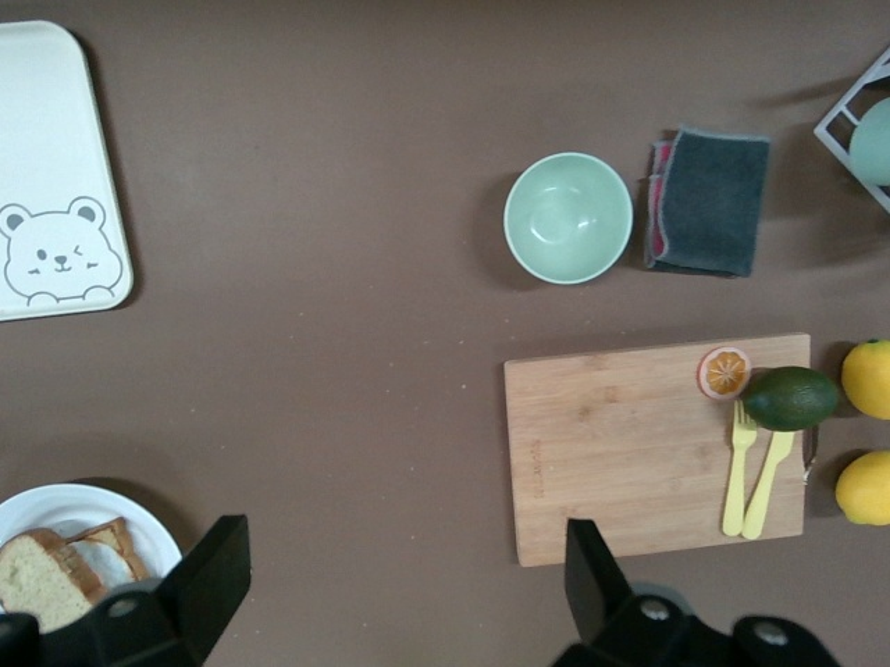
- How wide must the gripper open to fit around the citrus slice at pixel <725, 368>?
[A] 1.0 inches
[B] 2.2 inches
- [B] 2.2 inches
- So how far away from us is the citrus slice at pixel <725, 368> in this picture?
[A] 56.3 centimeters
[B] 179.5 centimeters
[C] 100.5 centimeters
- [A] 56.3 centimeters
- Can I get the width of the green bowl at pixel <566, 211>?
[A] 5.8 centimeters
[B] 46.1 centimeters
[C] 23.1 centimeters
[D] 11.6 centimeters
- [D] 11.6 centimeters
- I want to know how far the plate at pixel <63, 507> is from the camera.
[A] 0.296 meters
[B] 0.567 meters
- [B] 0.567 meters
